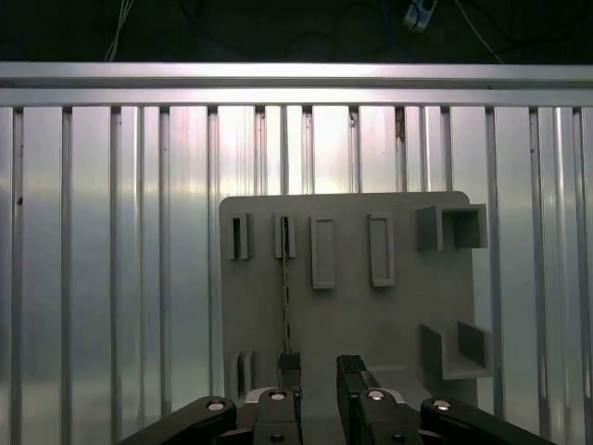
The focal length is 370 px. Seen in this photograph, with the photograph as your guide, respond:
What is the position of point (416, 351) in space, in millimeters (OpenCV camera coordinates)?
(99, 100, 296)

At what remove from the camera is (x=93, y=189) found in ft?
0.985

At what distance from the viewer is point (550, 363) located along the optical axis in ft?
1.014

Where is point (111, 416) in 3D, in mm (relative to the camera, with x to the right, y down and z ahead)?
(-148, 153, 293)

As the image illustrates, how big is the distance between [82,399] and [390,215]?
0.947ft

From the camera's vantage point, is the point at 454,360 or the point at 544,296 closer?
the point at 454,360

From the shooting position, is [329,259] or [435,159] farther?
[435,159]

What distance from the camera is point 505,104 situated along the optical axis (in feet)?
1.039

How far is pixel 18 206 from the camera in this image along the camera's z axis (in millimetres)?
301

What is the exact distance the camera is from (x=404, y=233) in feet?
0.985

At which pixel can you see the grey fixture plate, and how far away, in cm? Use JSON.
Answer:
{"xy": [389, 316], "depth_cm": 29.7}

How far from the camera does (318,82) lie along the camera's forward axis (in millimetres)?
311

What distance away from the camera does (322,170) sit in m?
0.308

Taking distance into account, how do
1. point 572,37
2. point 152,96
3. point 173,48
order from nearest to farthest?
point 152,96 → point 173,48 → point 572,37

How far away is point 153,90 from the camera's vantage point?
304mm

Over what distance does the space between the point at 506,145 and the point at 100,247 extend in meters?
0.354

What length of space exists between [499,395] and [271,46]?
1.097 m

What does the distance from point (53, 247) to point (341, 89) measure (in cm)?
27.2

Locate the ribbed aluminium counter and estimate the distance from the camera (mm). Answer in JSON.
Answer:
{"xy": [112, 241], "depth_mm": 300}
